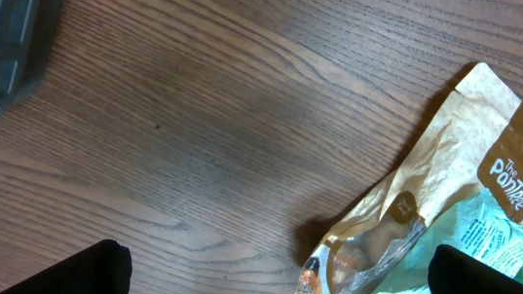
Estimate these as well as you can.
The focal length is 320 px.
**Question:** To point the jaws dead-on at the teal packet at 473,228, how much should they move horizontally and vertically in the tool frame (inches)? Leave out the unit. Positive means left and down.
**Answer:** -4.9, 2.4

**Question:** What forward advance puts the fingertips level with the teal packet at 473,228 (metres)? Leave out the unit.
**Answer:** 0.085

